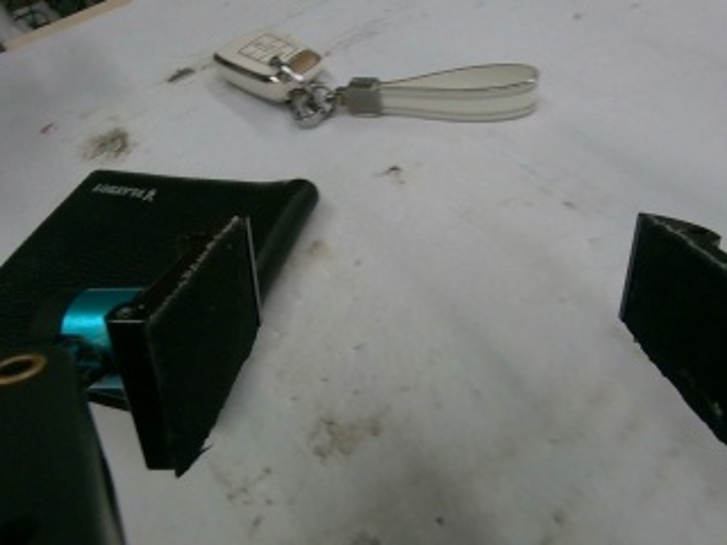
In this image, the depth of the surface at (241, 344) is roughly 0.101 m.
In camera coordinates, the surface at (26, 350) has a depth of 0.073 m.
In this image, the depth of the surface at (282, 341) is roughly 0.172 m.
